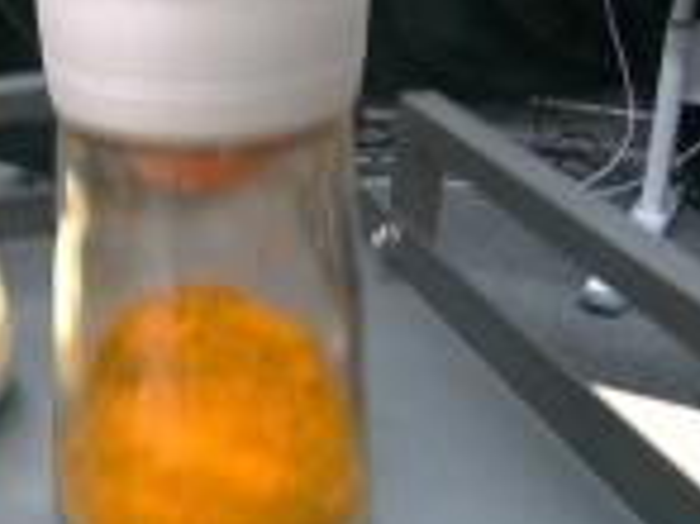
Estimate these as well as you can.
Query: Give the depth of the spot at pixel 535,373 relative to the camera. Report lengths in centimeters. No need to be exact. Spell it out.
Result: Twenty-seven centimetres.
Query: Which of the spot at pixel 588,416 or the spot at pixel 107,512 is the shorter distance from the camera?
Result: The spot at pixel 107,512.
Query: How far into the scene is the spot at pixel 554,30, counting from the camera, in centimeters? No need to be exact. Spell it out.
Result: Two hundred twenty-one centimetres.
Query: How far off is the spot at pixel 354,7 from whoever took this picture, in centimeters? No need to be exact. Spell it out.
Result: Seventeen centimetres.
